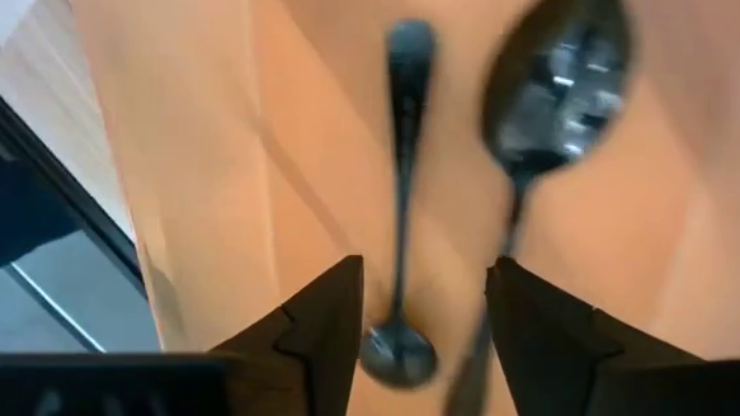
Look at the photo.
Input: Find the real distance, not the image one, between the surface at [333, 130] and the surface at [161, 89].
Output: 7.7 centimeters
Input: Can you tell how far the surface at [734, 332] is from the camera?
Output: 15.6 centimeters
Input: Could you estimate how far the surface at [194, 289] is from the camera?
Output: 21.9 centimeters
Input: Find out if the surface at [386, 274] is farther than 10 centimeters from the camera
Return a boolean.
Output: true
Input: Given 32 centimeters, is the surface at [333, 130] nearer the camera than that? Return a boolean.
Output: true
